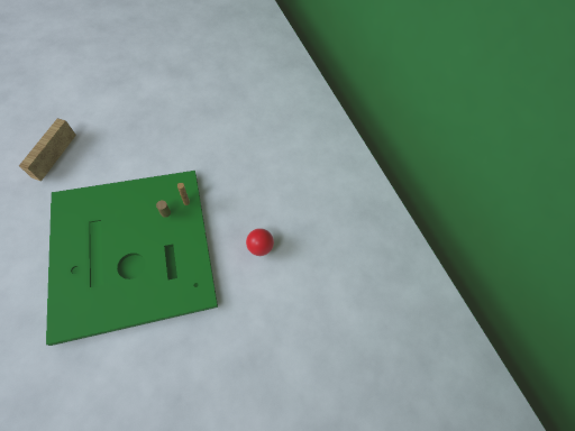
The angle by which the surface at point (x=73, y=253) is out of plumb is 90°.
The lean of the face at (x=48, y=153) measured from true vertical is 1°.
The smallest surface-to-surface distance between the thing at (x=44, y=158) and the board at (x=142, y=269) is 3.6 cm.
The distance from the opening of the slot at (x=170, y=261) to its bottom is 0.9 cm.
